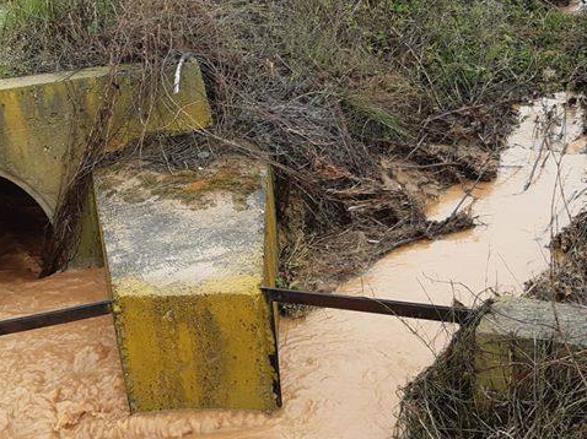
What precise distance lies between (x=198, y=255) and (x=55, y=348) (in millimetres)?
1492

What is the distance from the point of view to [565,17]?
11332mm

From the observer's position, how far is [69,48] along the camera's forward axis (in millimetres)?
7072

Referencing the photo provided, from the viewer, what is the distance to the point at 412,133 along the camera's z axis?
8833 mm

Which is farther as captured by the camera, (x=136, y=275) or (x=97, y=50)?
(x=97, y=50)

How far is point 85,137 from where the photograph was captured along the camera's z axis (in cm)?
661

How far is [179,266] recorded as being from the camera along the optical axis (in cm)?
505

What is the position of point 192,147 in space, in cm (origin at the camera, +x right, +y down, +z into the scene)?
(-82, -58, 660)

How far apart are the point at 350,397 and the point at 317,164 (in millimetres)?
2553

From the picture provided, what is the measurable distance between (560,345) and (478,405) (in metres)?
0.54

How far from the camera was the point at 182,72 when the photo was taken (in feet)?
21.5

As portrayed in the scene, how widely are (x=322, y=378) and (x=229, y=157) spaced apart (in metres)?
2.01

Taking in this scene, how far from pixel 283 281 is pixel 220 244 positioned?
1.34 m

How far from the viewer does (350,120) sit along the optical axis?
8177mm

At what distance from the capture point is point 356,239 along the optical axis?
7194 millimetres

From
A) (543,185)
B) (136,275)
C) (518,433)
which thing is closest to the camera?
(518,433)

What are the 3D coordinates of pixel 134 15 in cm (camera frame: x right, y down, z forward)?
(-136, -175, 699)

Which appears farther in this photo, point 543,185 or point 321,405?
point 543,185

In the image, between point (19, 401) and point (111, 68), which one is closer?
point (19, 401)

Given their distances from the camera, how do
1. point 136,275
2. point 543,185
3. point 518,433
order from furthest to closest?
point 543,185
point 136,275
point 518,433

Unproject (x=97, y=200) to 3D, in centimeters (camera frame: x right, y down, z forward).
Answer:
(-149, -15, 615)

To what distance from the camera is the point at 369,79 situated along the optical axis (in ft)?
28.6

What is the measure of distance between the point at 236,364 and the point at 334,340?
118cm
